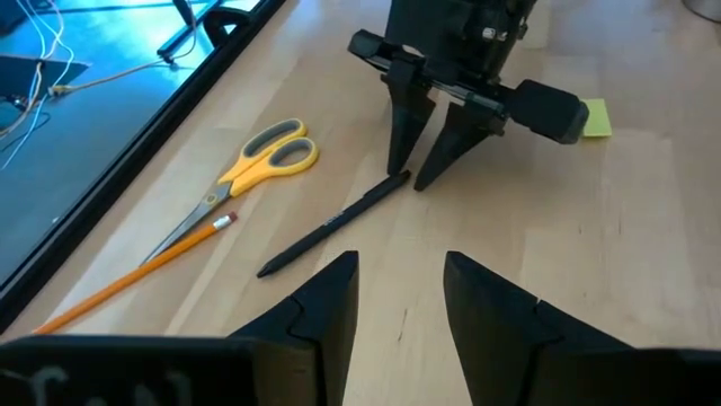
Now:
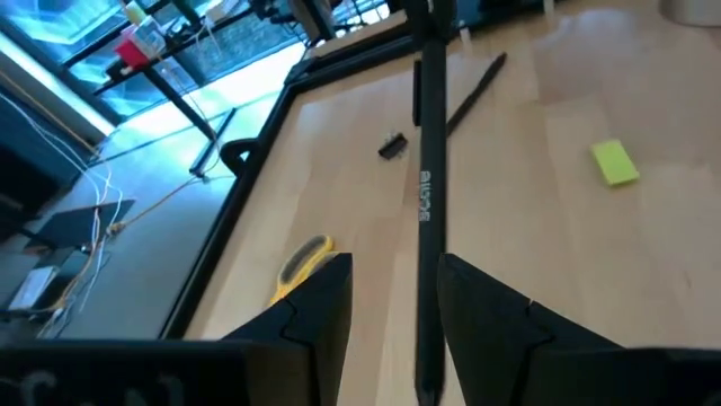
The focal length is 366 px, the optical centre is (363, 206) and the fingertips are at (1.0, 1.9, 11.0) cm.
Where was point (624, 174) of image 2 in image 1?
[599, 130]
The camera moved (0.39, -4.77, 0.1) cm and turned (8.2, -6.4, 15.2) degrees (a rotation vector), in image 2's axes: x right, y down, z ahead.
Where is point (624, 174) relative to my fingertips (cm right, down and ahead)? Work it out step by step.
Match in image 1: (599, 130)
Lens distortion: small
Without the rotation = (599, 130) rotated by (-8.2, 6.4, -15.2) degrees = (629, 112)
Disparity in y = 112 - 174 = -62 px
Pixels from centre = 112 - 206 = -94 px
Depth = (focal length * move down - pixels from centre * move ahead) / disparity = (366 * (-4.77) - (-94) * 0.1) / (-62) = (-1745.82 - (-9.4)) / (-62) = -1736.42 / (-62) = 28.0 cm
Right of the camera ≈ 20.2 cm
Down from the camera ≈ -2.5 cm
From the fingertips = (right, down, depth) - fingertips = (20.2, -2.5, 28.0) - (1.0, 1.9, 11.0) = (19.2, -4.4, 17.0) cm
Between the fingers? no
